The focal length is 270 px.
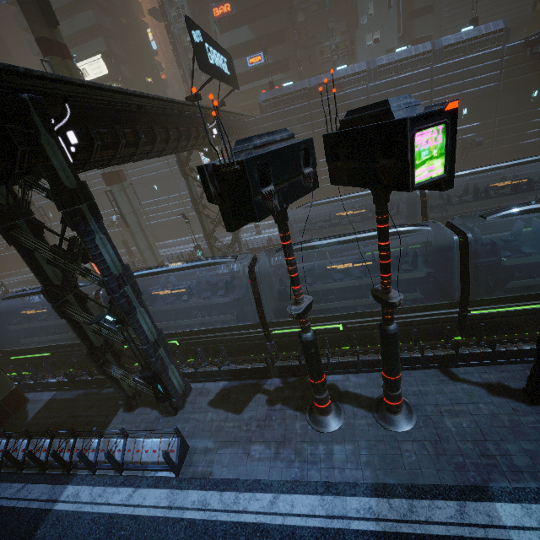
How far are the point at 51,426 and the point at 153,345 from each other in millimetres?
7569

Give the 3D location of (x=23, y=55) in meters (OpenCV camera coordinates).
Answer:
(-65.98, -57.41, 72.19)

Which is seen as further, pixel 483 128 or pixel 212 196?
pixel 483 128

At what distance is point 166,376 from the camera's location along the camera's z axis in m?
11.1

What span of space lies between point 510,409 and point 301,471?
7043 mm

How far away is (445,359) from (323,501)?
22.1 feet

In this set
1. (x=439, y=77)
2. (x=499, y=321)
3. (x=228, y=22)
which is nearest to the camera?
(x=499, y=321)

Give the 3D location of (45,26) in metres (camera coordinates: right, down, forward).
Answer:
(-15.58, -16.86, 18.70)

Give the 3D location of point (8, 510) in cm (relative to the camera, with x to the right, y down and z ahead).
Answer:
(-944, 865, 973)

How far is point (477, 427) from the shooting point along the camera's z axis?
28.0 feet

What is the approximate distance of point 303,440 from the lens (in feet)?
31.0

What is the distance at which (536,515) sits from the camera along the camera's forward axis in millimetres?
6551

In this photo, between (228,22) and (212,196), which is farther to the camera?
(228,22)

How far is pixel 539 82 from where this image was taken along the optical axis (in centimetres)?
2572

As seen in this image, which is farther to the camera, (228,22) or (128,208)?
(228,22)

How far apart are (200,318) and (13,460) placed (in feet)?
29.1

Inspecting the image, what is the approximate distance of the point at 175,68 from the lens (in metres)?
67.4

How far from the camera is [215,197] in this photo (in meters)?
5.70

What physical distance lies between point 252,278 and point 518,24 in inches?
1821

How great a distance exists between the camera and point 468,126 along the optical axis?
91.5 ft

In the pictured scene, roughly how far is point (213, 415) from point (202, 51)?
16603 millimetres

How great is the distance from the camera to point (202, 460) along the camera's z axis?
31.7 feet

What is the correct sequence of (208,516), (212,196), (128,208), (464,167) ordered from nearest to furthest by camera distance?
(212,196)
(208,516)
(128,208)
(464,167)
